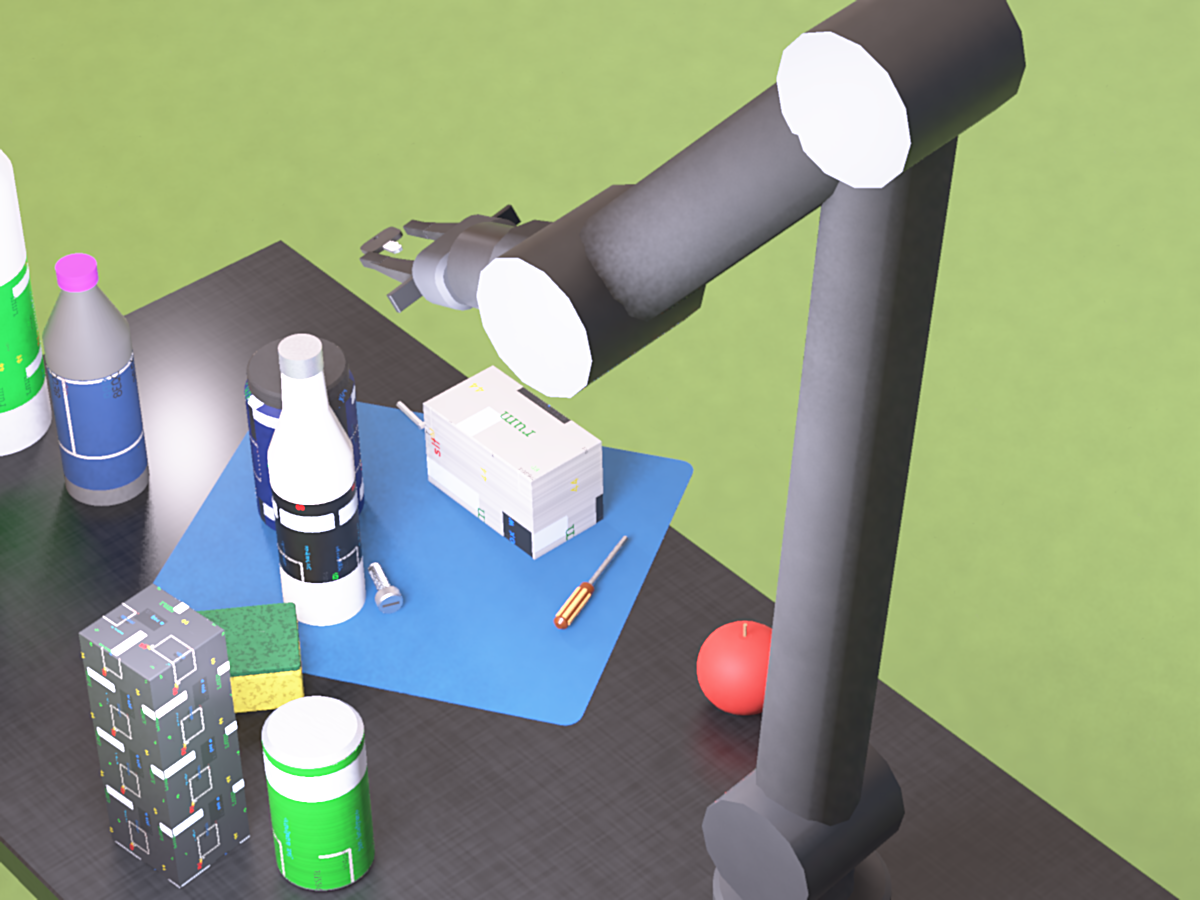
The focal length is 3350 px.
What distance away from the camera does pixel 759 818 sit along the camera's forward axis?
2088mm

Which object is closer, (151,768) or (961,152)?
(151,768)

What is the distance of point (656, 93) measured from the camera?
4143mm

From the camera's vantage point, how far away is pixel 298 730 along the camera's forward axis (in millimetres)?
2170

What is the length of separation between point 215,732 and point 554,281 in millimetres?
500

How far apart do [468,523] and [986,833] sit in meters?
0.487

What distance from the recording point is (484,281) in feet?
6.176

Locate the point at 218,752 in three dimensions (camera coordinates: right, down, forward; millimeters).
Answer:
(-250, 198, 2199)

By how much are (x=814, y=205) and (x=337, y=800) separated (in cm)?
60.0

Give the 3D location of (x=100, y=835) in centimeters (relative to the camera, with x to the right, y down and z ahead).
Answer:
(-33.8, 26.1, 227.1)

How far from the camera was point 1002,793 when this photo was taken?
7.490 feet

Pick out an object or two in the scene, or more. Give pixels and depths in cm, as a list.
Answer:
- bottle (314,493): 235.1 cm
- box (514,461): 245.0 cm

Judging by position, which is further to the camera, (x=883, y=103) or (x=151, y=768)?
(x=151, y=768)

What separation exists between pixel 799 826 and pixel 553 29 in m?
2.316

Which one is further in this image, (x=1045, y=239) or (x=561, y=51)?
(x=561, y=51)

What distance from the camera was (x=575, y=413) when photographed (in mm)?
3655

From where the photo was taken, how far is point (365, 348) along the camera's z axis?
268.6cm

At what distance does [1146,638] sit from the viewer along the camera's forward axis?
11.004ft
